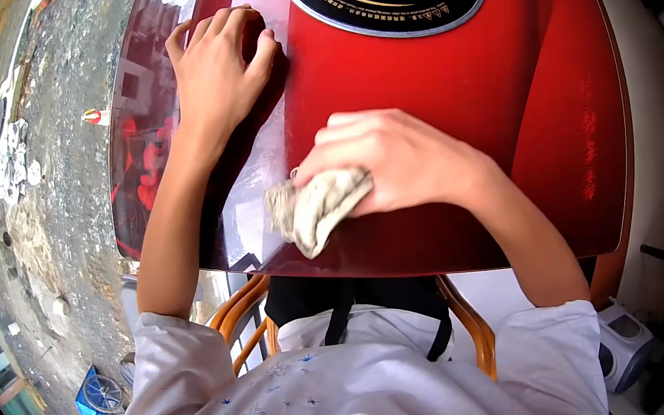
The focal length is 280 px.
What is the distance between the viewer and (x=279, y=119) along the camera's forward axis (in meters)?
0.279

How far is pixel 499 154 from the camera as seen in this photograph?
265 mm

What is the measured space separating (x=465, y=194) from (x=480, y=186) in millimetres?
15

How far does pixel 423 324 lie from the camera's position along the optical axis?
469 millimetres

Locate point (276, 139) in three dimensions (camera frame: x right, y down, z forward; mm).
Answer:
(-59, -71, 280)

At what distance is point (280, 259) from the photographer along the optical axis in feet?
1.714

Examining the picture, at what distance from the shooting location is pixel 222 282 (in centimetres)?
89.8

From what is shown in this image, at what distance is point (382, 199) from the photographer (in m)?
0.230

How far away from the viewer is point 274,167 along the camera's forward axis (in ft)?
0.933

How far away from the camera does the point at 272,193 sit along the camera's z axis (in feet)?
0.828

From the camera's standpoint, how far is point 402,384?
0.269 metres

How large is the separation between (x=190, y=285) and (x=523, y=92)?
0.460m

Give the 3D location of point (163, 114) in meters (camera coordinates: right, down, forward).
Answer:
(-0.212, -0.114, 0.285)

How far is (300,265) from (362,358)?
24.1 cm

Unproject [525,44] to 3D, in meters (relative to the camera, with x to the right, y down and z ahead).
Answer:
(0.234, -0.203, 0.235)
